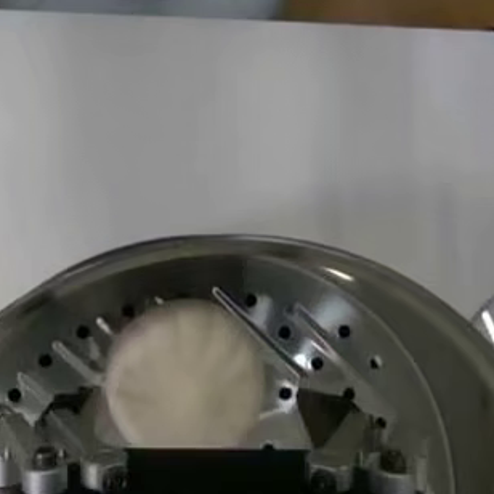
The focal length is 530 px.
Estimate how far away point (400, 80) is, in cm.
43.4
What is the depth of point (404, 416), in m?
0.283
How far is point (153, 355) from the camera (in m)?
0.229
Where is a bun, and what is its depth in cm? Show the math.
Pixel: (182, 379)
Edge pixels: (106, 372), (265, 372)
Size in pixels = 265 − 106 = 159 px
True size ≈ 7.2 cm
Distance from the camera = focal length × true size ÷ size in pixels = 530 × 7.2 ÷ 159 = 24.0 cm
